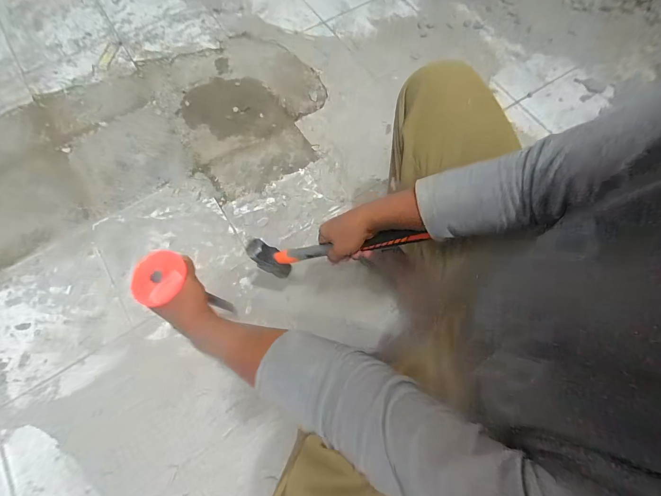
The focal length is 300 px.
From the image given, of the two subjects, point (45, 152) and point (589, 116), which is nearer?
point (45, 152)

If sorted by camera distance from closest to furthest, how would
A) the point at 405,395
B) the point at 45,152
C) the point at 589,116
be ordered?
the point at 405,395 < the point at 45,152 < the point at 589,116

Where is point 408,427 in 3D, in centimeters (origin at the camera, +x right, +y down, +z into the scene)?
(5.5, 12.5, 20.7)

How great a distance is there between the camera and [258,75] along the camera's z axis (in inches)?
35.82

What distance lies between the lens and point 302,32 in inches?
37.94

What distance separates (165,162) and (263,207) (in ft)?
1.03

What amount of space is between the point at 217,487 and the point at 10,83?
123.7cm

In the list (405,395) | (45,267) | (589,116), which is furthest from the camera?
(589,116)

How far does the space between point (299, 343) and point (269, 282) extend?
1.231 feet

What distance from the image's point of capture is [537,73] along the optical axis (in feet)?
3.02

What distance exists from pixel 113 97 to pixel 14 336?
688 mm

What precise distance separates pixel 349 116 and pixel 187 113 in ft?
1.55

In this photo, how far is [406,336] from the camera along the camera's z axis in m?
0.65

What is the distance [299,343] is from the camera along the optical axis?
344mm

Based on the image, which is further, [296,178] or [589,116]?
[589,116]

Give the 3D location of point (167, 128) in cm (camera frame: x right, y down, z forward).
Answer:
(-46.8, -34.3, 84.9)

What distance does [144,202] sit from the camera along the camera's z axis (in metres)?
0.75

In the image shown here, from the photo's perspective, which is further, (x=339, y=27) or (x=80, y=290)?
(x=339, y=27)

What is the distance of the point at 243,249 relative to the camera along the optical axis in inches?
28.59

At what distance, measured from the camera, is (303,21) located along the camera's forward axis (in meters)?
0.98

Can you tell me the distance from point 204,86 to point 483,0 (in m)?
1.00

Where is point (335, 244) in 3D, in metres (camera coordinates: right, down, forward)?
(0.008, -0.005, 0.463)

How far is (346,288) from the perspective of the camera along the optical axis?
709 millimetres
